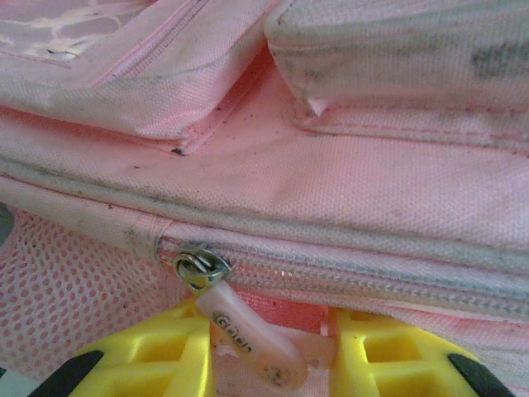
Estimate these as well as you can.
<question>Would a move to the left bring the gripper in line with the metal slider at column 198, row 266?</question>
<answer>yes</answer>
